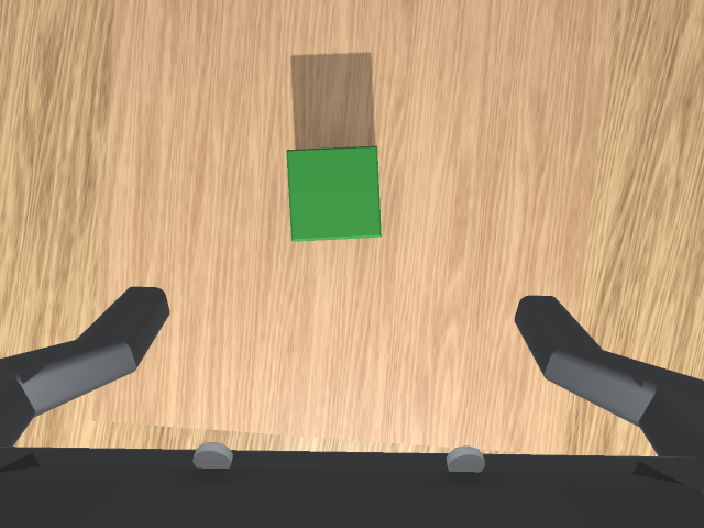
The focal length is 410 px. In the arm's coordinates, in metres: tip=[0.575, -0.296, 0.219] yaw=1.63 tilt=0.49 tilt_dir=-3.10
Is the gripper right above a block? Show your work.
Block: pixel (333, 193)
Where the gripper would land: (341, 268)
Offset right in the picture ~ -0.006 m
Offset up in the picture ~ 0.040 m
Picture right, in the arm's axes = (cos(yaw), sin(yaw)) = (cos(1.63), sin(1.63)) = (-0.059, 0.998)
Picture up, in the arm's axes = (-sin(yaw), cos(yaw)) = (-0.998, -0.059)
Move = offset right * picture right + offset up * picture up = -0.006 * (-0.059, 0.998) + 0.040 * (-0.998, -0.059) = (-0.040, -0.008) m
New position = tip + move = (0.575, -0.296) + (-0.040, -0.008) = (0.535, -0.304) m
Distance to move = sqrt((-0.040)**2 + (-0.008)**2) = 0.041 m
Lined up (within 0.02 m)? 0.041 >= 0.02, so no
